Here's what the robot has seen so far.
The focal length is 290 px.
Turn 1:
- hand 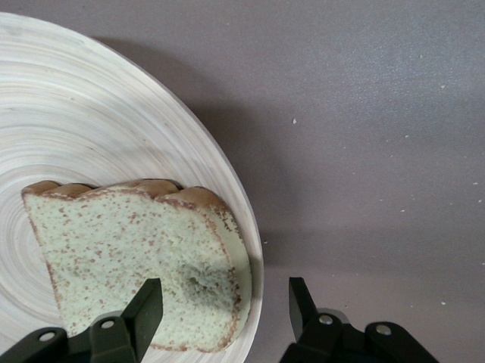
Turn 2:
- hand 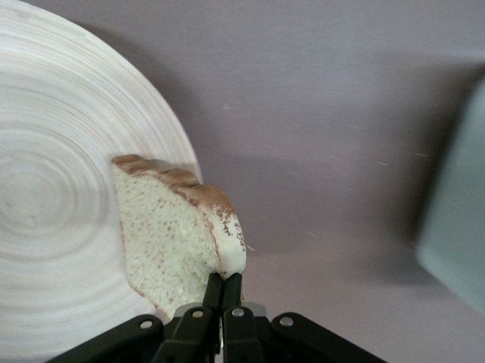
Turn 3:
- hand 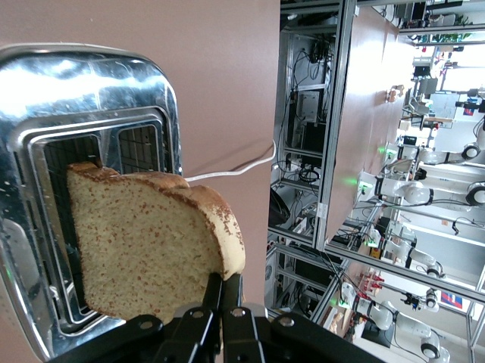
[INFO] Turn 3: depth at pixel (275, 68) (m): 0.728
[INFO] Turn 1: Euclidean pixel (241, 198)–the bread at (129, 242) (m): 0.075
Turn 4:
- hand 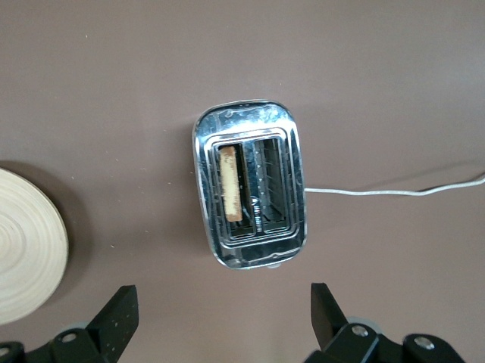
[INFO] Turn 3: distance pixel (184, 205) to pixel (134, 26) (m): 0.351
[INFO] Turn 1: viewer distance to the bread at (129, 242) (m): 0.172
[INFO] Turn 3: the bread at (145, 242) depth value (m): 0.180
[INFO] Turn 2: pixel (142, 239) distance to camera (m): 0.204
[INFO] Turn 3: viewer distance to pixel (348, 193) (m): 1.736
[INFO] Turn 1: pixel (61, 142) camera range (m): 0.183
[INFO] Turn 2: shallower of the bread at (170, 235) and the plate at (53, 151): bread
